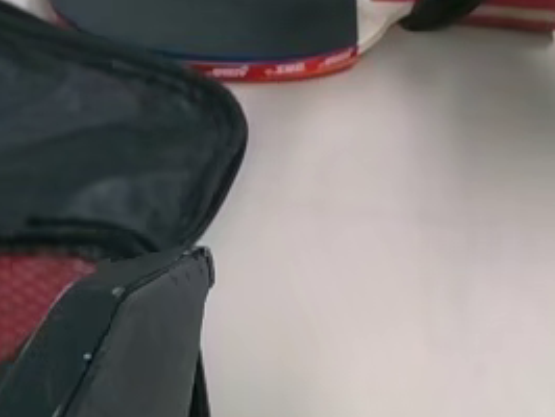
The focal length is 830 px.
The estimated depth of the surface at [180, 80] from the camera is 343 mm.
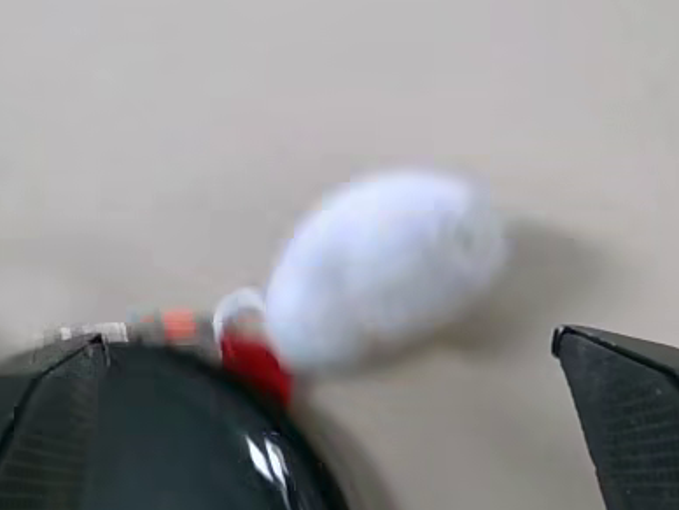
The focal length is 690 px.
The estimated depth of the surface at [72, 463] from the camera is 83 mm.
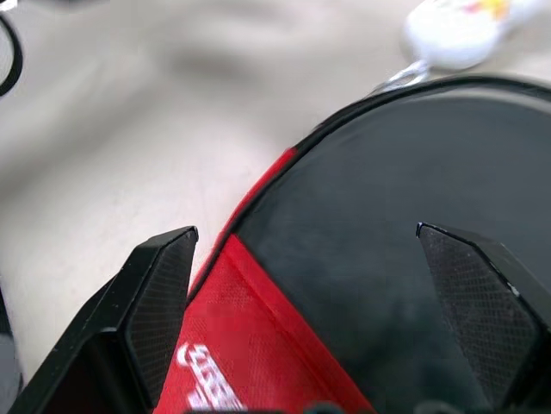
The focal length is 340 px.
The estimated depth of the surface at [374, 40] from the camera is 218 mm.
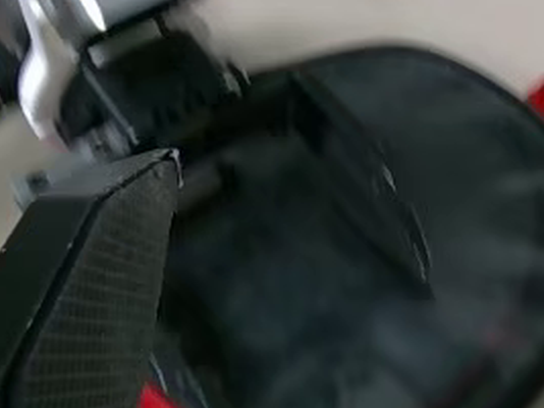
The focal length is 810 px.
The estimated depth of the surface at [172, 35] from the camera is 241 mm.
